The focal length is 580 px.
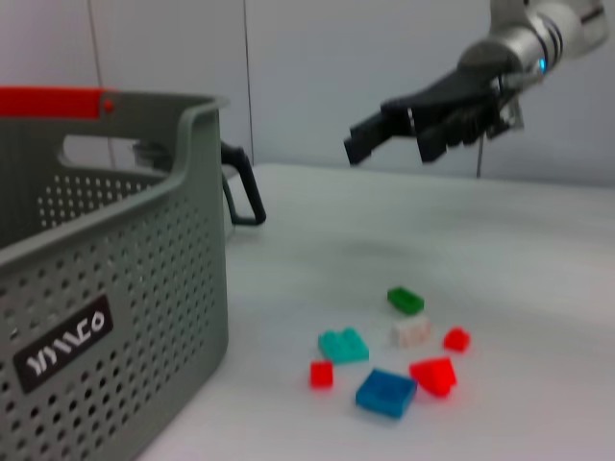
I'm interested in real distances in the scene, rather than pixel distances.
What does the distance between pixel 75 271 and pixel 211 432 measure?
0.493 feet

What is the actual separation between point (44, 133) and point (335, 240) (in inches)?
12.59

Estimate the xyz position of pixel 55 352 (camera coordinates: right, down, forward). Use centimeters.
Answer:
(-11.2, 5.4, 26.9)

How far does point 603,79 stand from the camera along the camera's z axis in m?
0.79

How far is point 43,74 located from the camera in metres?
0.57

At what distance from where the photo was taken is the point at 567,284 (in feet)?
1.79

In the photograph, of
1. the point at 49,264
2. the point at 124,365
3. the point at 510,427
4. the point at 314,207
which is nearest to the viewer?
the point at 49,264

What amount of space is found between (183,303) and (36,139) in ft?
0.73

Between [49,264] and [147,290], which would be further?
[147,290]

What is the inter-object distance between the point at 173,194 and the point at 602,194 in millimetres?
655

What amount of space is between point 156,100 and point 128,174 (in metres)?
0.07

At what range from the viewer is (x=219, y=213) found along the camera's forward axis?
1.296 feet

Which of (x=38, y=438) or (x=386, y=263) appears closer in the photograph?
(x=38, y=438)

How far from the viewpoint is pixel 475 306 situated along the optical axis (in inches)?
20.03

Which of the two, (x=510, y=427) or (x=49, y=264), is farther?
(x=510, y=427)

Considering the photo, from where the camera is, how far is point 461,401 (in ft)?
1.28

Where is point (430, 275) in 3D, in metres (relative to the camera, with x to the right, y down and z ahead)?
(0.125, 0.040, 0.571)

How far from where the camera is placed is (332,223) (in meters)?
0.72

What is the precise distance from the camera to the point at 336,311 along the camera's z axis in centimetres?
50.8

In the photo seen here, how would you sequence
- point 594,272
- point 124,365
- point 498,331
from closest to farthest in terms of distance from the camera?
point 124,365 → point 498,331 → point 594,272

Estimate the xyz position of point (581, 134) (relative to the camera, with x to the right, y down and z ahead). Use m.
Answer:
(0.387, -0.138, 0.817)

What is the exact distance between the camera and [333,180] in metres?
0.89

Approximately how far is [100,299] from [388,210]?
510mm
